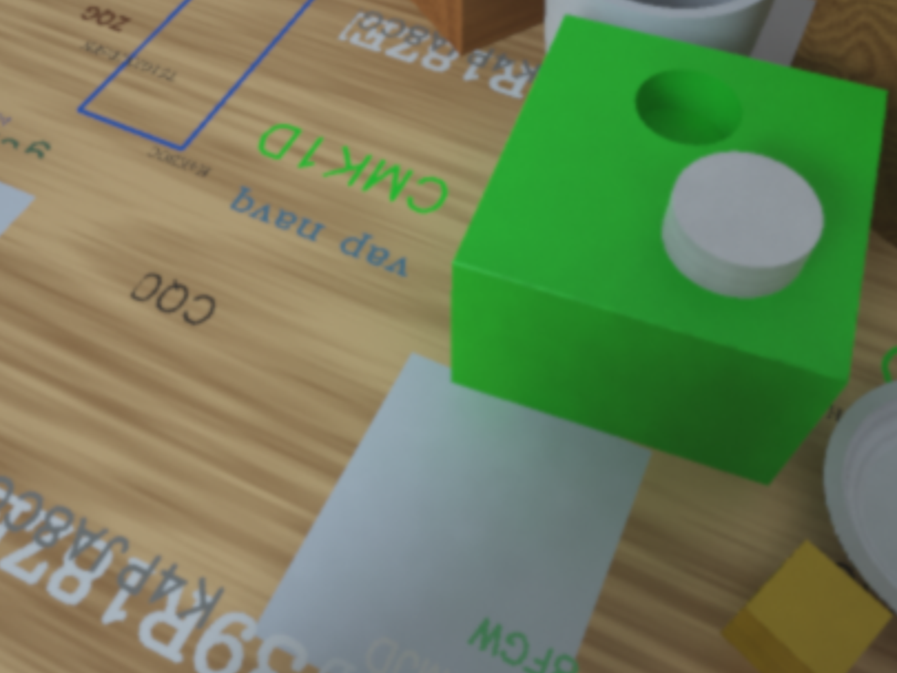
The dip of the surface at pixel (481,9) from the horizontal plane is 90 deg.
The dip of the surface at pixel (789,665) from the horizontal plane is 89 deg.
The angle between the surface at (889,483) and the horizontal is 0 deg.
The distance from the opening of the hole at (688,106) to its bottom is 0.6 in.
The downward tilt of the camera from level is 59 deg.
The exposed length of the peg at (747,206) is 0.5 in.
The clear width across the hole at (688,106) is 1.2 in.
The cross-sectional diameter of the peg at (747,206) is 1.4 in.
